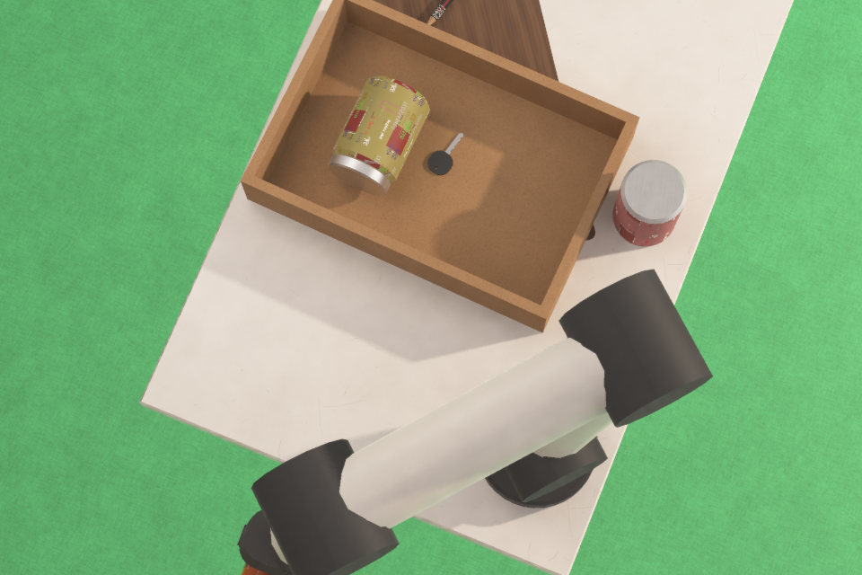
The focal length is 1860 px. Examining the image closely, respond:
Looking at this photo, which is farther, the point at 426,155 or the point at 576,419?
the point at 426,155

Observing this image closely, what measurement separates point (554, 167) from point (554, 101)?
77 millimetres

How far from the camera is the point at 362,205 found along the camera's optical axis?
2.171 m

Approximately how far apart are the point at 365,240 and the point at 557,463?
352 millimetres

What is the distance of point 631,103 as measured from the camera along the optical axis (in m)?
2.200

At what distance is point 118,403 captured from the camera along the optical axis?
2.977m

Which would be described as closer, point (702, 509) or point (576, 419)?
point (576, 419)

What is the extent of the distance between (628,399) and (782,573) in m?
1.321

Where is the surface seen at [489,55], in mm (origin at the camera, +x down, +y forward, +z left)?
(-267, 2136, -68)

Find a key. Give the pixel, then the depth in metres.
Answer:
(443, 158), 2.180 metres

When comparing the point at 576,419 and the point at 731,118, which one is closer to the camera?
the point at 576,419

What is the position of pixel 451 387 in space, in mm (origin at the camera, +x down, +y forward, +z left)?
(115, 2124, -23)

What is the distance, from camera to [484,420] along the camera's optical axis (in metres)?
1.720

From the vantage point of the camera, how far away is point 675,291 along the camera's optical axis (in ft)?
7.047

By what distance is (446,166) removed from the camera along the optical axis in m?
2.178

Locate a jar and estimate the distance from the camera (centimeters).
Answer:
(378, 135), 210.7 centimeters

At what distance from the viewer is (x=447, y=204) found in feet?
7.122

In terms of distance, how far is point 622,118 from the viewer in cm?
211.8

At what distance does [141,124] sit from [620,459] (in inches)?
37.85
